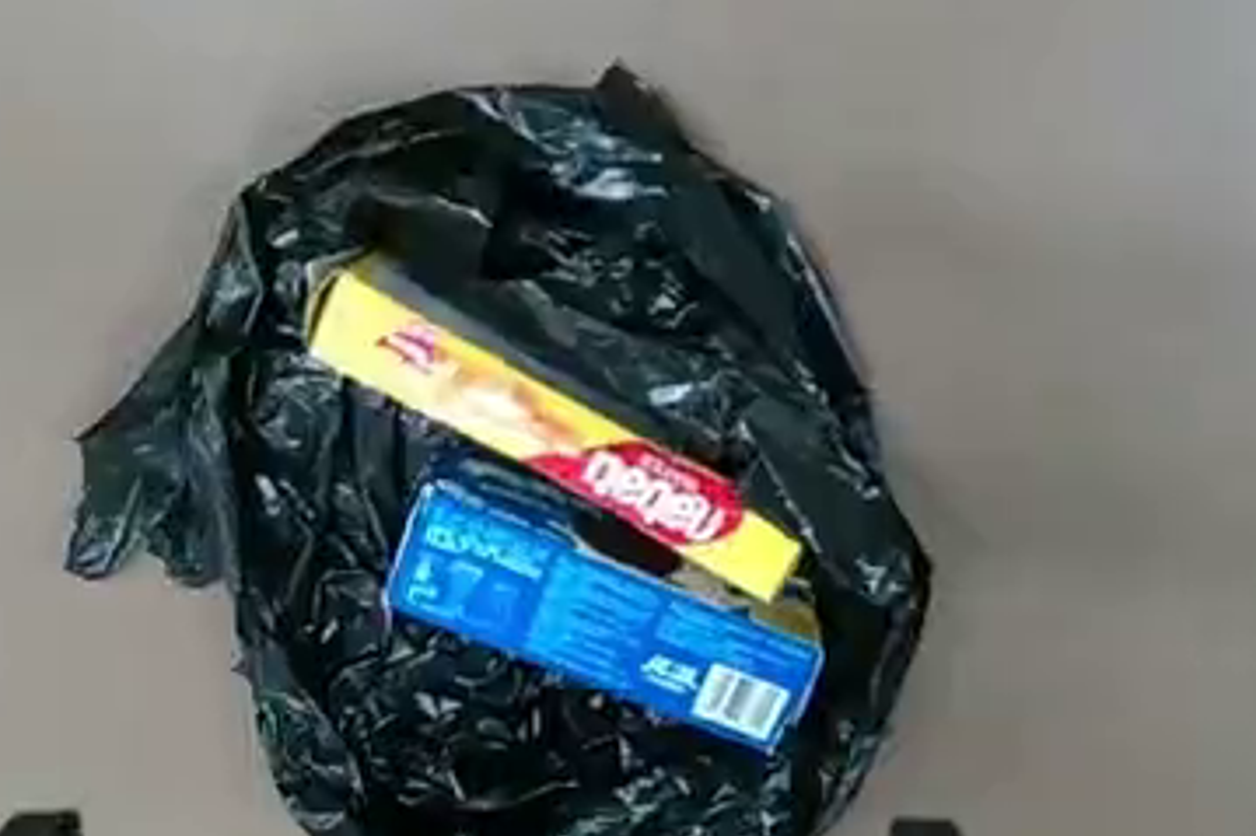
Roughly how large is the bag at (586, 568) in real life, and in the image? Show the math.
Physical size ≈ 36.3 cm
Edge pixels: (250, 190), (820, 830)
Size in the image = sqrt((820 - 250)^2 + (830 - 190)^2) = 857 px
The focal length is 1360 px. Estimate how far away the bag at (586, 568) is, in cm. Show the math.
Distance = focal length * physical size / size in the image = 1360 * 36.3 / 857 = 57.6 cm
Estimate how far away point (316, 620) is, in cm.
62.1
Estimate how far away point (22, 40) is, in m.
0.564
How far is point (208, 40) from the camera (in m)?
0.559
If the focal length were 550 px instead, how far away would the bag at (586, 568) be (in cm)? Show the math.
Distance = focal length * physical size / size in the image = 550 * 36.3 / 857 = 23.3 cm
